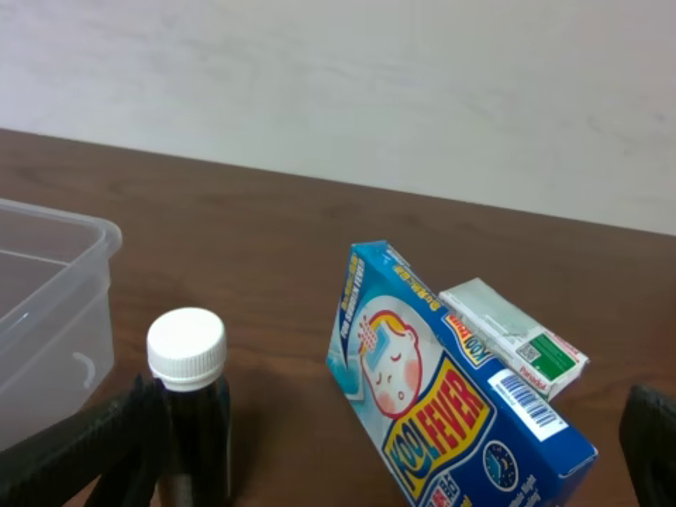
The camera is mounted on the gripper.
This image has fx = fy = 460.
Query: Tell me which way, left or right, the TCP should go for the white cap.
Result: Left.
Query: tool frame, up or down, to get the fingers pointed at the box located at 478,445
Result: Down.
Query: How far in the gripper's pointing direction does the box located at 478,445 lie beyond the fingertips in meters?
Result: 0.080 meters.
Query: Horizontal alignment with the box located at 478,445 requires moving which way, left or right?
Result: Right.
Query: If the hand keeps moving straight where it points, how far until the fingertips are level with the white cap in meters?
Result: 0.063 meters.
